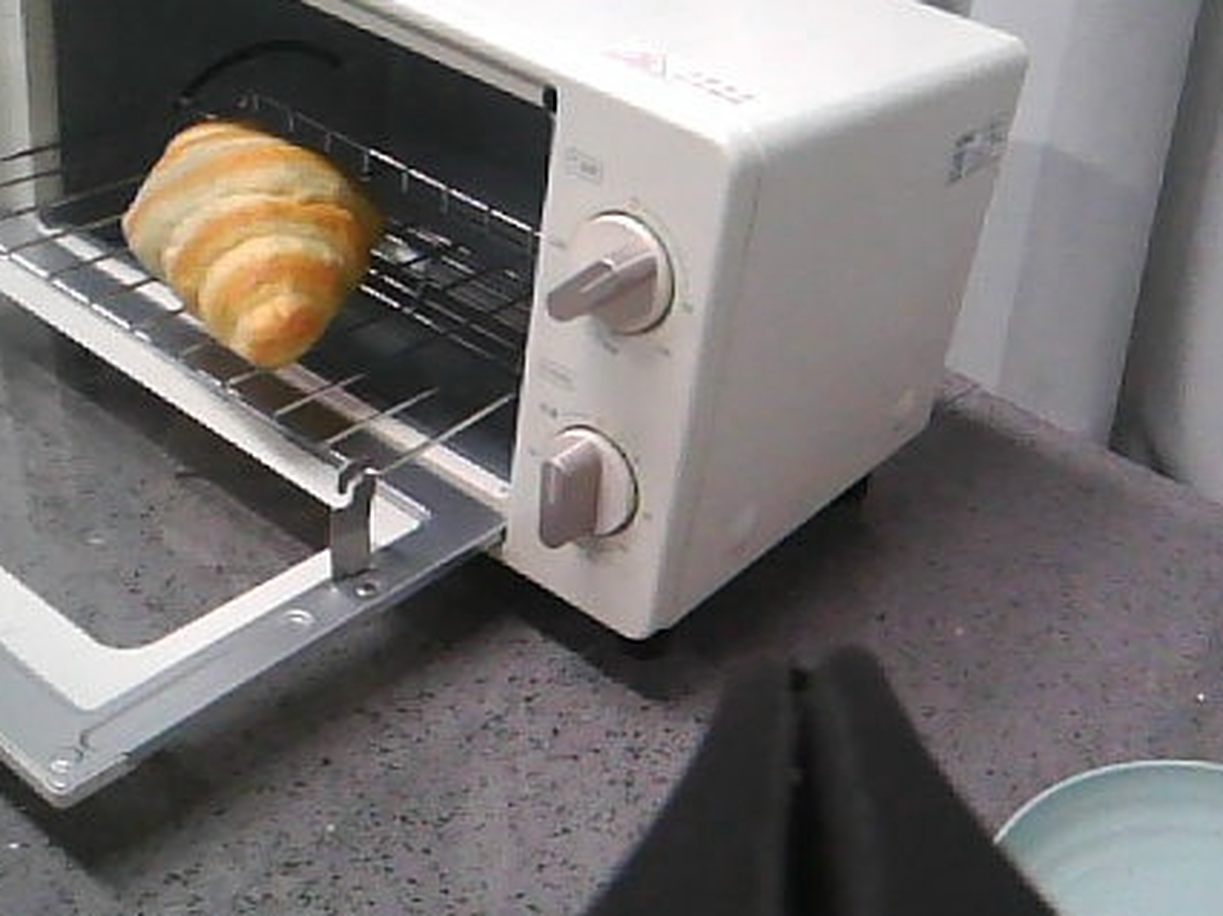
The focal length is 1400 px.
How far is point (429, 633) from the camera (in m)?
0.485
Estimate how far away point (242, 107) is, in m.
0.636
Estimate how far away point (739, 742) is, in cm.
9.5
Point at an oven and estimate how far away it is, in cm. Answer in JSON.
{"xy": [676, 165], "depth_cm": 39.6}
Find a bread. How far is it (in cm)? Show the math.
Position in the image: (242, 219)
Edges: (157, 165), (342, 300)
Size in pixels = sqrt((342 - 157)^2 + (300 - 165)^2) = 229 px
Actual size: about 8.3 cm
Distance from the camera = focal length * actual size / size in pixels = 1400 * 8.3 / 229 = 50.7 cm
